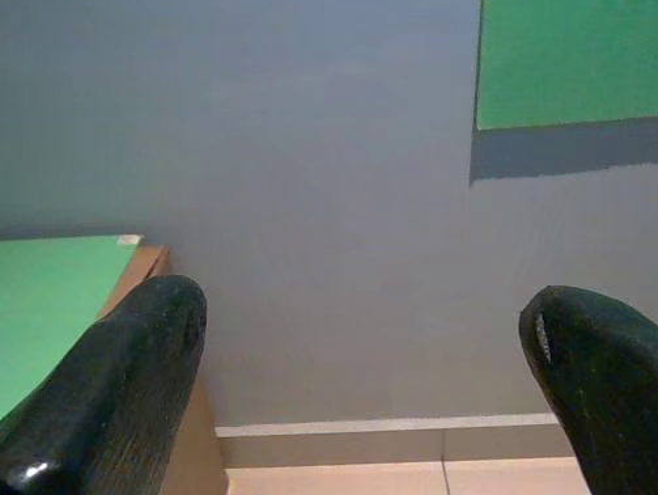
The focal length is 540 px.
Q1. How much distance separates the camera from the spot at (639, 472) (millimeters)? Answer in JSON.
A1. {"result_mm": 69}

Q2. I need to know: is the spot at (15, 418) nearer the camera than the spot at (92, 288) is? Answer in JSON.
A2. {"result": true}

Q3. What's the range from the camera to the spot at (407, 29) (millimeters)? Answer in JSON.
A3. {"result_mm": 563}

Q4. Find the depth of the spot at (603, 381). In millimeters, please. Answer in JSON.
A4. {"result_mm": 76}

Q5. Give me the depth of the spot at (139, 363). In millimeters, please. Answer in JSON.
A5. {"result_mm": 71}

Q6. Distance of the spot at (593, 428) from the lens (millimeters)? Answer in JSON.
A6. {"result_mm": 79}

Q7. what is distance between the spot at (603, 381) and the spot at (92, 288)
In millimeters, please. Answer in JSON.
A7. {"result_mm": 582}

